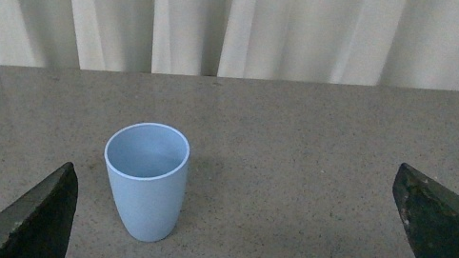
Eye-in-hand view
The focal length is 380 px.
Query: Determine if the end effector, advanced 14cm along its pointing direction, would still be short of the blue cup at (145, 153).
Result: yes
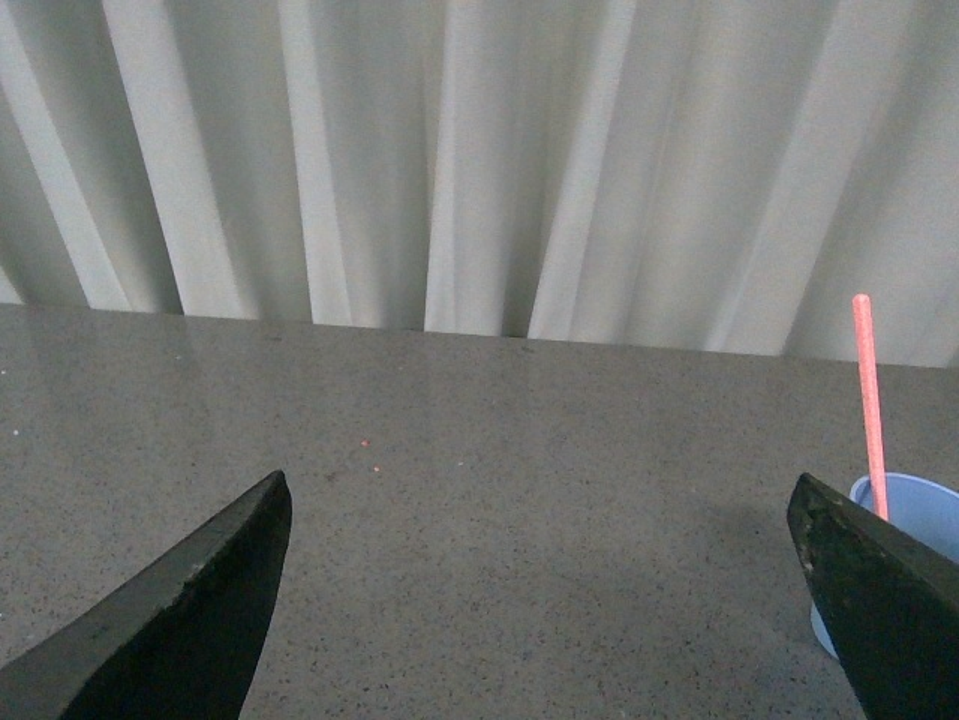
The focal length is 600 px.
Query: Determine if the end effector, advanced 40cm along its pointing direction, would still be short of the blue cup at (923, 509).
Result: no
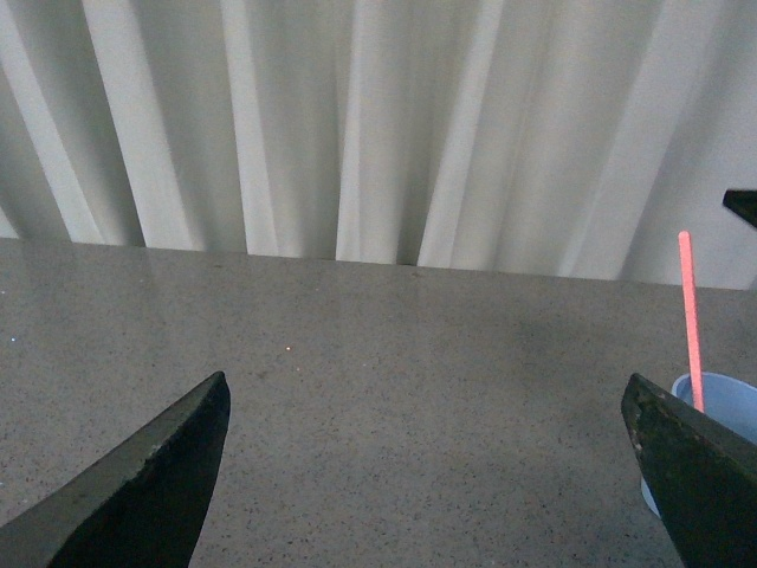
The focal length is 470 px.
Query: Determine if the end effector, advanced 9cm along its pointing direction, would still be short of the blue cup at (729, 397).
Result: yes
